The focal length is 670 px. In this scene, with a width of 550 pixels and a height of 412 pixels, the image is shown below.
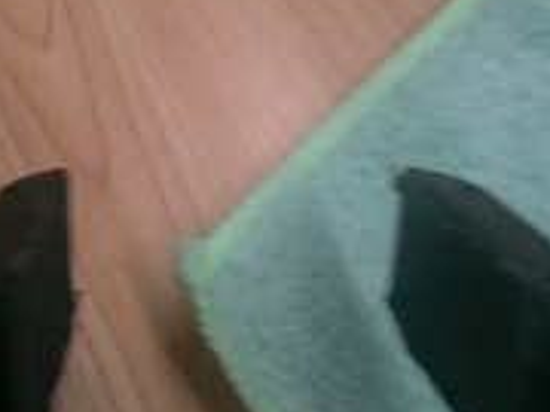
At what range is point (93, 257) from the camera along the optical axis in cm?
13.3

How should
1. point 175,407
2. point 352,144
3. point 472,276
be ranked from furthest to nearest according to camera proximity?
point 352,144 → point 175,407 → point 472,276

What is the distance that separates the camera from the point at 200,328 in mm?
128

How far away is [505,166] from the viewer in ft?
0.478

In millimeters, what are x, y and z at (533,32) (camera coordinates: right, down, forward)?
(58, -40, 160)

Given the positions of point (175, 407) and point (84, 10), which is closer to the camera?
point (175, 407)

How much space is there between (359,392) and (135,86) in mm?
80

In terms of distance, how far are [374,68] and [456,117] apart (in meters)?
0.021

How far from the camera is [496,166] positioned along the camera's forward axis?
14.6 cm

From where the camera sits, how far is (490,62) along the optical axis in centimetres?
15.6

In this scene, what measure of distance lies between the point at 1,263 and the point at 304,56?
0.102 m

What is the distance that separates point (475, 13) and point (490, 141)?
34 mm

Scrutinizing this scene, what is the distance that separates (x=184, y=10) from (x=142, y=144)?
38 millimetres

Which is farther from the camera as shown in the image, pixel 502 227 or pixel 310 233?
pixel 310 233

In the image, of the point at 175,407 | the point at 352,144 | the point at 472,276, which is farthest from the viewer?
the point at 352,144

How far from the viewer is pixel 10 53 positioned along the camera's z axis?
15.1 centimetres

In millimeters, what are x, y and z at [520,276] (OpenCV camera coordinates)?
(25, 7, 73)

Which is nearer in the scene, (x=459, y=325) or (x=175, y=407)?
(x=459, y=325)

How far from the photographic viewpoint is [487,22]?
160 millimetres

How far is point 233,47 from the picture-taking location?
154 millimetres

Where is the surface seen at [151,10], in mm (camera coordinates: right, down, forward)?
(-30, -48, 158)

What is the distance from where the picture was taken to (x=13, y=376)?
65 millimetres

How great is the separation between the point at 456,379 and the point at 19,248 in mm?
54
